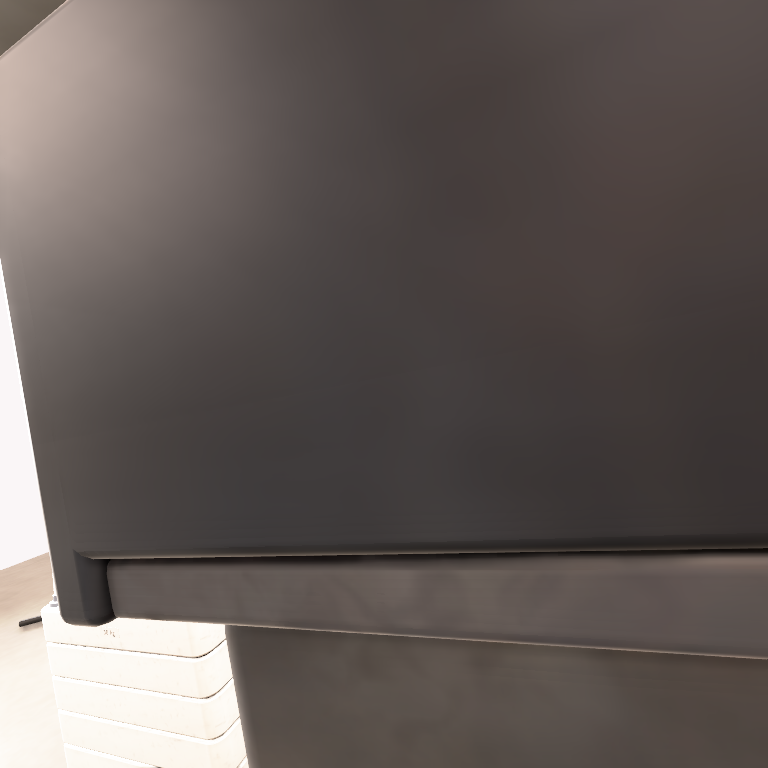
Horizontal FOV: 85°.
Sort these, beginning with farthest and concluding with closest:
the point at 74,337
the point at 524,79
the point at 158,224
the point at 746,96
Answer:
the point at 74,337 → the point at 158,224 → the point at 524,79 → the point at 746,96

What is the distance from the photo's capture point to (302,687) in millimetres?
247

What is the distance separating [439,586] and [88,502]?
0.197 m

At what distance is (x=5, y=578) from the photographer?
11.504 feet

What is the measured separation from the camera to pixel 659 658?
0.177m

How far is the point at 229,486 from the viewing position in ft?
0.637

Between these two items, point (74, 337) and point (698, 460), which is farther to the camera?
point (74, 337)

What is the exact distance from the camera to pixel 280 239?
0.176 m

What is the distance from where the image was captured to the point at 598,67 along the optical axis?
0.129 m

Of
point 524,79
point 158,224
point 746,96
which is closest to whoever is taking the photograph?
point 746,96

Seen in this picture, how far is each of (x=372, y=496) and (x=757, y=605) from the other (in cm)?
12.7

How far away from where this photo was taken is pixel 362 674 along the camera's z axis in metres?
0.231

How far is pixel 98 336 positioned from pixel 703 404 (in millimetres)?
265

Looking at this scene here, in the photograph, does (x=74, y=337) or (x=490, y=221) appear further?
(x=74, y=337)

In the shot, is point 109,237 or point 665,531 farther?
point 109,237

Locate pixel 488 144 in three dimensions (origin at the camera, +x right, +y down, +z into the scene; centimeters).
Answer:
(3.5, -8.1, 14.2)

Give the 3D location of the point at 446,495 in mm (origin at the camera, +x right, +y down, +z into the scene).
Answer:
(23, 41, 155)

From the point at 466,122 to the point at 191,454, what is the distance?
0.182 m

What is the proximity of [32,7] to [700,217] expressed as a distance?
3582 millimetres

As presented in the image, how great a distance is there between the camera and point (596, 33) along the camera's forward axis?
12.9cm

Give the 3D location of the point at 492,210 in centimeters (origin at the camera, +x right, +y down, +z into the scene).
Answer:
(3.7, -5.9, 14.3)

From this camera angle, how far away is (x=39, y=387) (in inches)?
9.61

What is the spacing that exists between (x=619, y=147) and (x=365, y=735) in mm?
297
